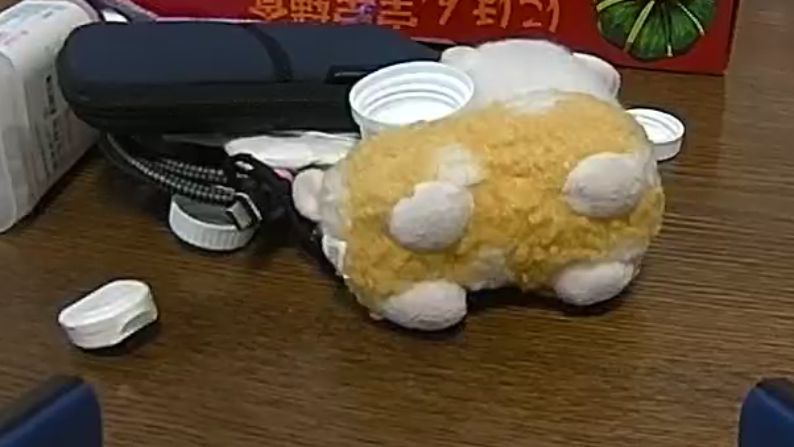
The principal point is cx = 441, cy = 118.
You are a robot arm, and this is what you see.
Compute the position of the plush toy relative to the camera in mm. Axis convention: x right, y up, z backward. (31, -10, -274)
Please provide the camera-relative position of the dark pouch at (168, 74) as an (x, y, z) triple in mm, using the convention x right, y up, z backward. (-84, 26, -315)
